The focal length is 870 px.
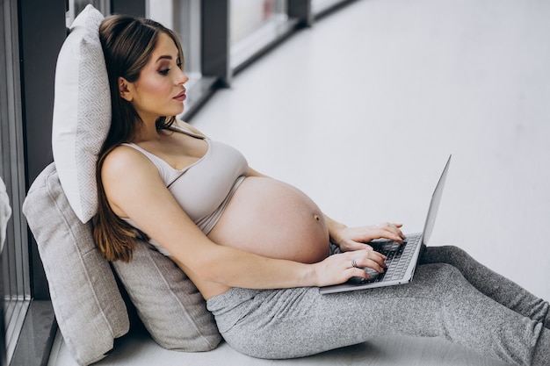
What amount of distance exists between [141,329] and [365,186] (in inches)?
60.9

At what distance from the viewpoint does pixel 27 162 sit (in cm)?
229

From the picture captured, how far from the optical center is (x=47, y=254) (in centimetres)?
205

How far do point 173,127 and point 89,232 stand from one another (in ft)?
1.23

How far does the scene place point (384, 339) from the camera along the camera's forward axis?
2.33 metres

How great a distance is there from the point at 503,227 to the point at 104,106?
1.79 meters

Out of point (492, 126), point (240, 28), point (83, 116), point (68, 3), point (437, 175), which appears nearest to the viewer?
point (83, 116)

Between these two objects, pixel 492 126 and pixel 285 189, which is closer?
pixel 285 189

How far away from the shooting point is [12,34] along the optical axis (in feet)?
7.23

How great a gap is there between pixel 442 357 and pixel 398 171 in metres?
1.66

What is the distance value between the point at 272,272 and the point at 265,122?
2523mm

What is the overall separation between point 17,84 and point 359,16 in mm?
5443

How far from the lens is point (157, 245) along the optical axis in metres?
2.12

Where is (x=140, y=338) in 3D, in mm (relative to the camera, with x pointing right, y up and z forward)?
(-355, -410, 2287)

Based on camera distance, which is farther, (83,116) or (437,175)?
(437,175)

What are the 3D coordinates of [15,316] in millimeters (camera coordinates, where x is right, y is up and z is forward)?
(-694, -357, 2322)

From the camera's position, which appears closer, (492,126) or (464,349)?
(464,349)

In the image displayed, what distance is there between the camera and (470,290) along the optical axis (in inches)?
79.1

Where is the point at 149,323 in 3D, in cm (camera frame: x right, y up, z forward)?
(-32, -36, 220)

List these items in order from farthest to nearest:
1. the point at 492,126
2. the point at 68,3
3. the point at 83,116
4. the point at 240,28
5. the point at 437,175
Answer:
the point at 240,28
the point at 492,126
the point at 437,175
the point at 68,3
the point at 83,116

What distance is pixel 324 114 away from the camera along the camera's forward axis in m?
4.68

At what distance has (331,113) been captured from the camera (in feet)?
15.4

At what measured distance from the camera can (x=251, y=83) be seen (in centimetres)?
527
